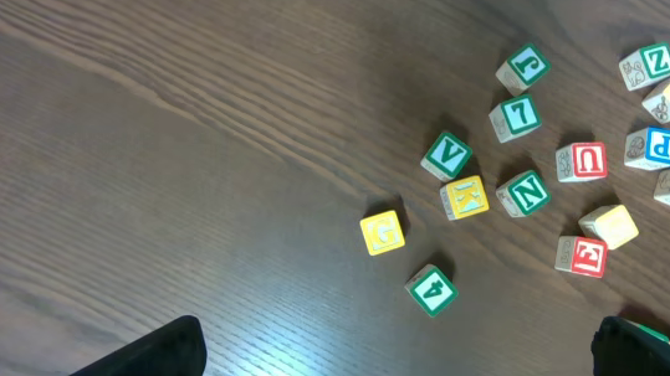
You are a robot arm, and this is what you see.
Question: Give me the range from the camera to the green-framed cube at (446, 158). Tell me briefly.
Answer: That's 0.336 metres.

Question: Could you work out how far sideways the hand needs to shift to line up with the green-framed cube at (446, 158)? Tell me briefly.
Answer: From here, 0.043 metres right.

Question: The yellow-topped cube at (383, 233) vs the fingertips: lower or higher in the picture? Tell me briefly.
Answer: The yellow-topped cube at (383, 233) is higher in the picture.

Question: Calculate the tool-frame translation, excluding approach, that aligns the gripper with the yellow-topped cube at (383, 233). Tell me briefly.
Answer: Go 0.009 metres left and 0.097 metres down.

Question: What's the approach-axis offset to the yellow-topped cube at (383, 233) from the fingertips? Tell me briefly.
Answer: About 0.210 metres.

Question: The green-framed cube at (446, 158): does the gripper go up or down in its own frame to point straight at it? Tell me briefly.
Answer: The gripper should go down.

